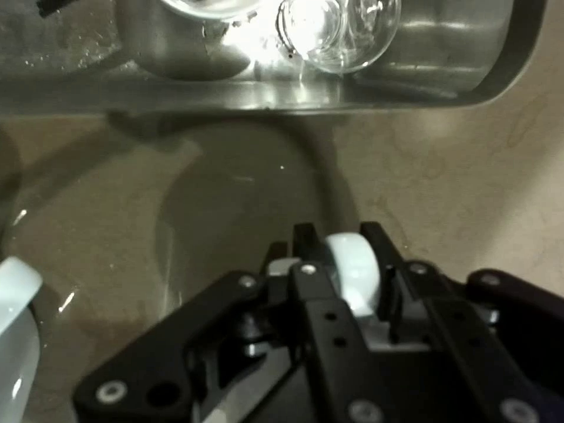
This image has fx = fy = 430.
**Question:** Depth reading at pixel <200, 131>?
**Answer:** 17.4 centimetres

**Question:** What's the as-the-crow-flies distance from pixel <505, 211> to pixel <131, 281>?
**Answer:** 18.1 centimetres

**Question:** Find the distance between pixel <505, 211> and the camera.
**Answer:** 21.7 centimetres

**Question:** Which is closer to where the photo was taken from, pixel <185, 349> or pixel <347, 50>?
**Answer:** Pixel <185, 349>

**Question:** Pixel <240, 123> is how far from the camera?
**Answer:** 17.6 centimetres

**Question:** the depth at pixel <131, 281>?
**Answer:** 18.9 centimetres

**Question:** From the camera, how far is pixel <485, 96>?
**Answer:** 19.9 centimetres

